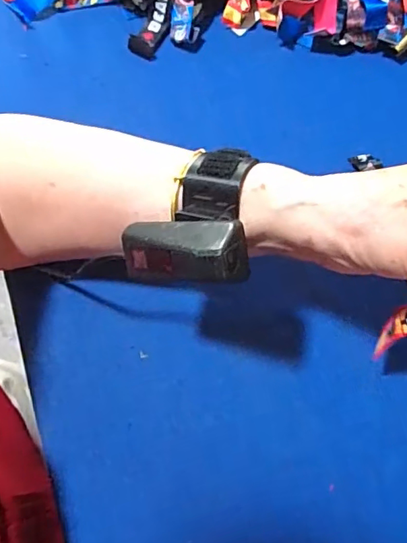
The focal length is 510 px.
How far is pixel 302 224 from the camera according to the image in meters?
0.258

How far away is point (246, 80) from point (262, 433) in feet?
0.969

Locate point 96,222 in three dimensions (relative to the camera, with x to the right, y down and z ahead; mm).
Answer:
(-61, -30, 313)

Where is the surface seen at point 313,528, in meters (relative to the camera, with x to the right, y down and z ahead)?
(0.071, 0.157, 0.324)

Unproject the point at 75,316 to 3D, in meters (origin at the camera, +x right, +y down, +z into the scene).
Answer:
(-0.086, 0.030, 0.379)

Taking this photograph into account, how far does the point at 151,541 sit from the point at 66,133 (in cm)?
25.7

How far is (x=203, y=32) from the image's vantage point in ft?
1.434

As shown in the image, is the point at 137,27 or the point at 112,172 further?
the point at 137,27

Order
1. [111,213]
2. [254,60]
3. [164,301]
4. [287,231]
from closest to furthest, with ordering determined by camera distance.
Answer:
1. [287,231]
2. [111,213]
3. [164,301]
4. [254,60]

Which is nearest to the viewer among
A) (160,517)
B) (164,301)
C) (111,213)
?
(111,213)

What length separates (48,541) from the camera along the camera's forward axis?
1.346 feet

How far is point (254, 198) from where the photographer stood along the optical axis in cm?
26.9

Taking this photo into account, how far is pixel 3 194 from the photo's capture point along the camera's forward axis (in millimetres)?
326

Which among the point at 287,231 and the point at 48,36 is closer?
the point at 287,231

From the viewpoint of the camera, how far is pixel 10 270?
0.386 m

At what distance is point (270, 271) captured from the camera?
37.4 cm

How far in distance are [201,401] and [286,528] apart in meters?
0.093

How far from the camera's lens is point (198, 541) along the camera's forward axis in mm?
334

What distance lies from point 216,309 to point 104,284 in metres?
0.084

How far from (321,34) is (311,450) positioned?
13.12 inches

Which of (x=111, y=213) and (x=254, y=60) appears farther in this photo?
(x=254, y=60)

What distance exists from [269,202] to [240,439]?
16.6 centimetres

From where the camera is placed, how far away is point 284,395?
0.350m
